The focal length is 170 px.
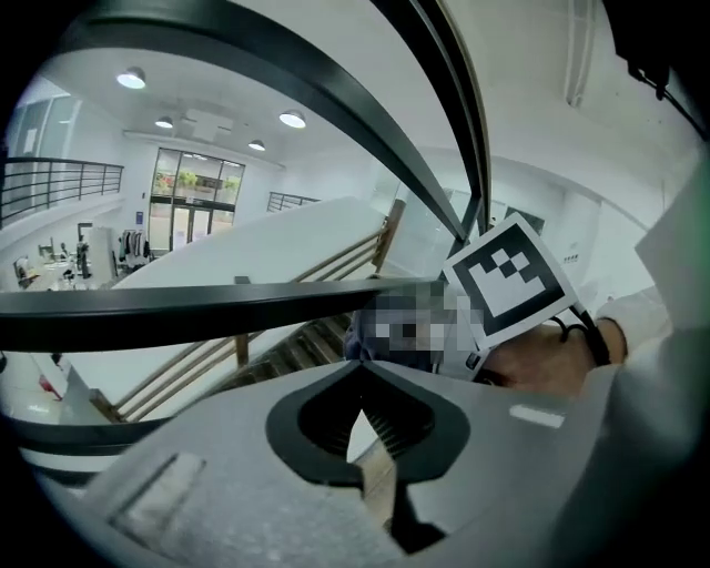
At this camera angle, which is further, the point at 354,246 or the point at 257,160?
the point at 257,160

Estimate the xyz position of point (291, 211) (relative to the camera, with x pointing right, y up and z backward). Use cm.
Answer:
(-64.1, 64.8, -146.7)

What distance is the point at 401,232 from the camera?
442.5 cm

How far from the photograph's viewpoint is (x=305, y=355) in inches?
72.37

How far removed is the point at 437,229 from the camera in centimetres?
379.8

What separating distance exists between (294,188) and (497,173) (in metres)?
5.574

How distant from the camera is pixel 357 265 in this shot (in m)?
2.404

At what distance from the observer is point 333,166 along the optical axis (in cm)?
366.3

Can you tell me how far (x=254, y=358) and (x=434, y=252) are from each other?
4.104 m

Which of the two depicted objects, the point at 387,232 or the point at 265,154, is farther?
the point at 265,154

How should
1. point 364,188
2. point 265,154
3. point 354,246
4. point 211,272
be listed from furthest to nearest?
point 265,154 > point 364,188 > point 354,246 > point 211,272

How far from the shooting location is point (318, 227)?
1.741 metres

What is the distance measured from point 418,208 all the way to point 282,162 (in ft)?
17.777

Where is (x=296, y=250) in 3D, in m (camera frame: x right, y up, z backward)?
(-0.644, 0.306, -1.669)

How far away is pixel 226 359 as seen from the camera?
5.068 feet

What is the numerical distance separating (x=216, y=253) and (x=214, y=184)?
6.382 meters

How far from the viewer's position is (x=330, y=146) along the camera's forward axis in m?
3.461
